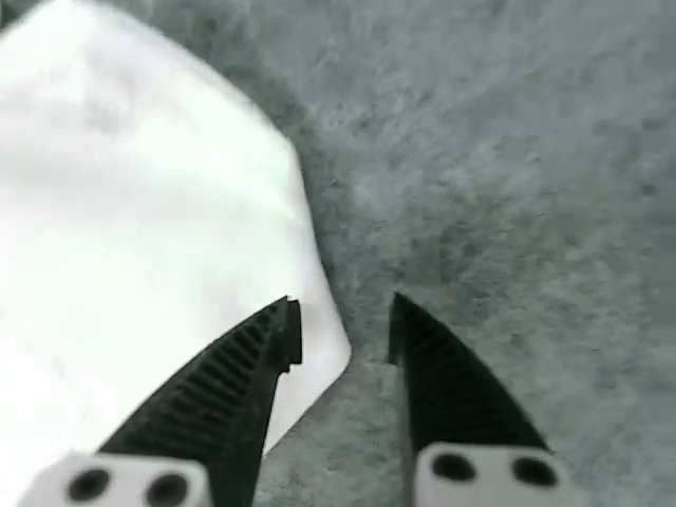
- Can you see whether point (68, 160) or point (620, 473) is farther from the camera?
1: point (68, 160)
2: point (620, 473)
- 2
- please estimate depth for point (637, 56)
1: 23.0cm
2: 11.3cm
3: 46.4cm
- 2
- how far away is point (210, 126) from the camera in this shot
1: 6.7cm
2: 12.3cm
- 2
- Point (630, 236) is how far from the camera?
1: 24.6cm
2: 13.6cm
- 2
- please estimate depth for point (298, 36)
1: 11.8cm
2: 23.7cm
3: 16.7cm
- 1
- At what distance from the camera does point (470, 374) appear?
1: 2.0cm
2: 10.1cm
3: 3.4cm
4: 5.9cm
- 2
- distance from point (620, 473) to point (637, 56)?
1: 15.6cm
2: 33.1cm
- 1
